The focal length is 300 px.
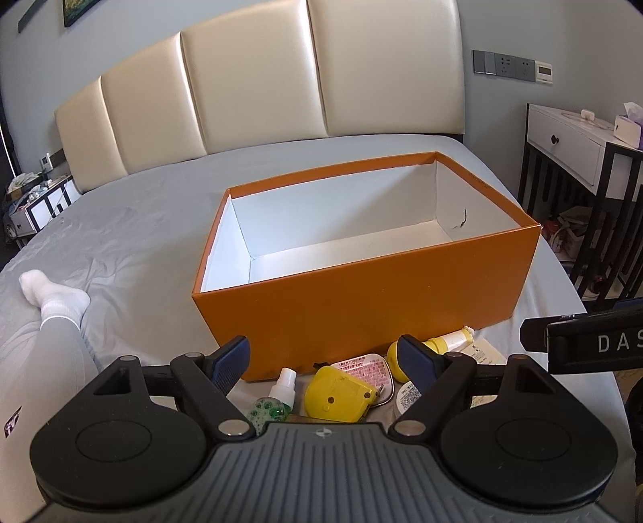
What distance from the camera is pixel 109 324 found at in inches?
13.41

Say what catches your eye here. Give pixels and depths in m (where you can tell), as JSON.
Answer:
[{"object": "printed label", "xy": [408, 396]}, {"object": "yellow plastic tape-measure-shaped case", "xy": [336, 396], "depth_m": 0.191}, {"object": "white sock", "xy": [52, 300]}, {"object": "grey bedsheet", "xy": [133, 225], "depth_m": 0.609}, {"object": "cream padded headboard", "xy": [257, 77], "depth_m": 0.805}]

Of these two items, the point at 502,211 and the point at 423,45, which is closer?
the point at 502,211

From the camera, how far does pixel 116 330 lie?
1.088 ft

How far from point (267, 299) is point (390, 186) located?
0.254m

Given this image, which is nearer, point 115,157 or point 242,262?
point 242,262

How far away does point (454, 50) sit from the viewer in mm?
654

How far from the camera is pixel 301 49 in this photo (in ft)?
2.411

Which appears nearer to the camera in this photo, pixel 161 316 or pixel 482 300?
pixel 482 300

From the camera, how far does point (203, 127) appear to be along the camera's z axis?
93.3 centimetres

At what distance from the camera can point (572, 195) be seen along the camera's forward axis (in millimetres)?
821

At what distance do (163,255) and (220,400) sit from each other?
479 mm

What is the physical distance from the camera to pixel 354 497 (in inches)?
1.59

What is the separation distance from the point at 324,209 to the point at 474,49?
845 millimetres

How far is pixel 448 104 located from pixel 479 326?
79.3 cm

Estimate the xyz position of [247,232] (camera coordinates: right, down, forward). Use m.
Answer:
(-0.102, -0.044, 0.388)

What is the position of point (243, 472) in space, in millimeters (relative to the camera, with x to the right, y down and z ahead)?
(-15, 39, 45)

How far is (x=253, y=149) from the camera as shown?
0.922 meters
